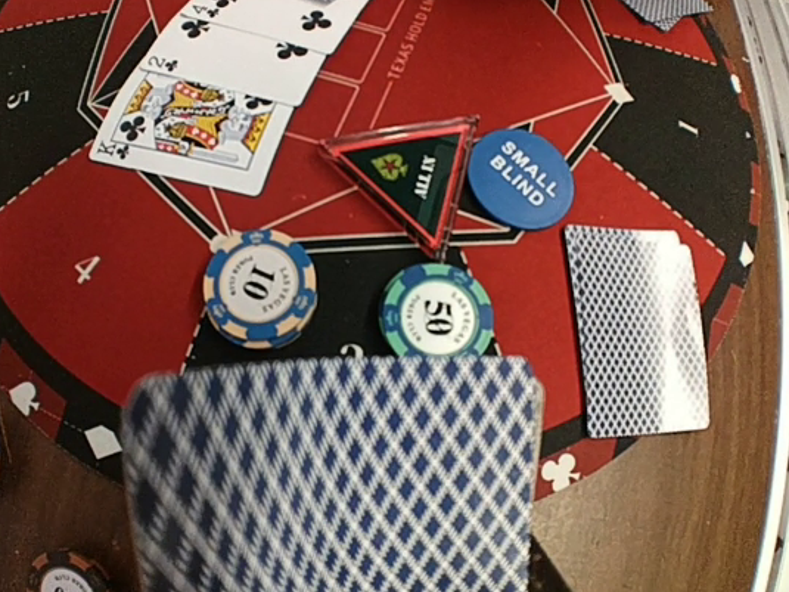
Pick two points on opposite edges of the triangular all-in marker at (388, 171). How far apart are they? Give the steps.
Physical size ≈ 5.5 cm
Opposite edges: (327, 157), (460, 189)
Apparent size = sqrt((460 - 327)^2 + (189 - 157)^2) = 137 px
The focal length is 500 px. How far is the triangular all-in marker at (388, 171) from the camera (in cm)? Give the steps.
Depth = focal length * physical size / apparent size = 500 * 5.5 / 137 = 20.1 cm
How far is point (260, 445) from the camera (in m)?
0.046
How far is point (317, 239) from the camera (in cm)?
18.6
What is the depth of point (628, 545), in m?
0.174
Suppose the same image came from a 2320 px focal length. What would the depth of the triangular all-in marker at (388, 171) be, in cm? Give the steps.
Depth = focal length * physical size / apparent size = 2320 * 5.5 / 137 = 93.1 cm
